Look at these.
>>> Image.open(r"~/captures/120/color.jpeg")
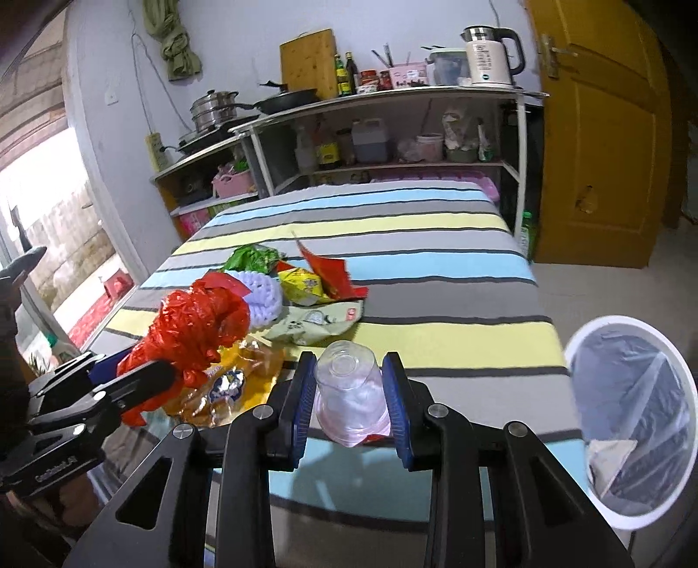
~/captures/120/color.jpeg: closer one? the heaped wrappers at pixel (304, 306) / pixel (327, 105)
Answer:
The heaped wrappers at pixel (304, 306)
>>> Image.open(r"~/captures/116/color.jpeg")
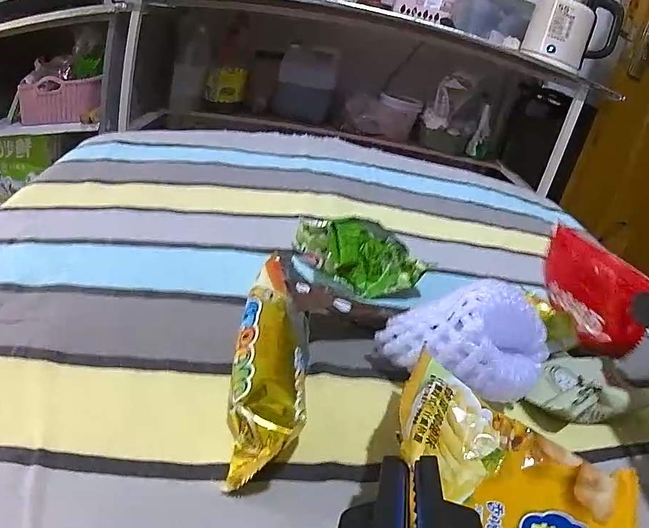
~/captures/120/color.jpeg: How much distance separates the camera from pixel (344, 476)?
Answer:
128mm
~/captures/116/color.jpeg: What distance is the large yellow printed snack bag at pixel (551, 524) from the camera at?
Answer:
110mm
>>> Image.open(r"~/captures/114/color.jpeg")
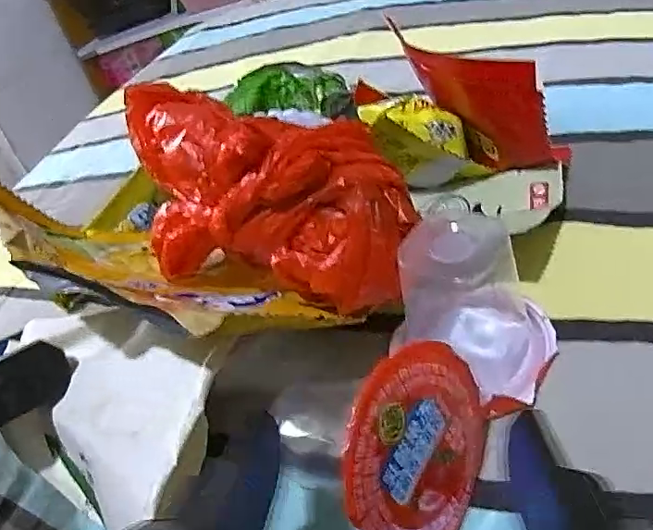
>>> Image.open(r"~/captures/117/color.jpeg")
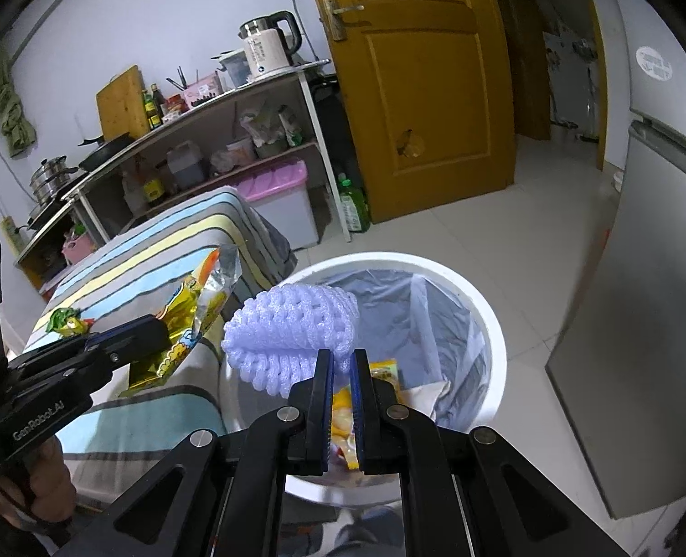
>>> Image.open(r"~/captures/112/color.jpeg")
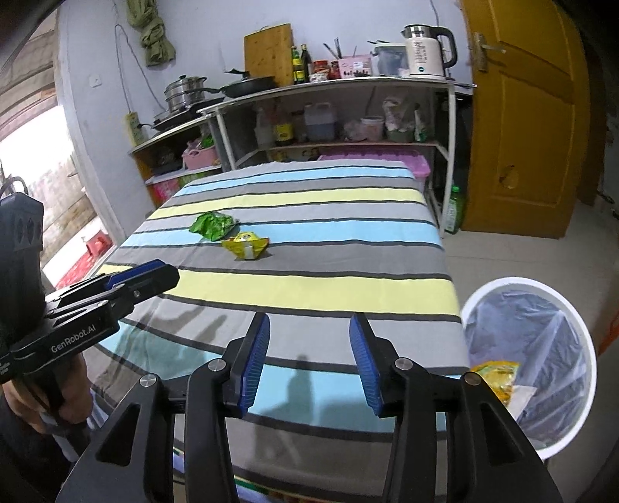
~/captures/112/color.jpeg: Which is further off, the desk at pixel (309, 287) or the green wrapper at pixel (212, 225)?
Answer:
The green wrapper
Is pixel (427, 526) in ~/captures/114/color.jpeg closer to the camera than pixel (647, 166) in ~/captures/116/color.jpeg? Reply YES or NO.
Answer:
YES
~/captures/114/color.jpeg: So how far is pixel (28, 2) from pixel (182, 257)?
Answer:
1459mm
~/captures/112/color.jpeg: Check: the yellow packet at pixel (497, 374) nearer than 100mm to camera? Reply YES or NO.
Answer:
NO
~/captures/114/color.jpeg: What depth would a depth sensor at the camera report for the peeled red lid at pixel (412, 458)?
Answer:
99mm
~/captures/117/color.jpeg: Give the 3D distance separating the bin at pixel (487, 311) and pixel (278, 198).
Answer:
944mm
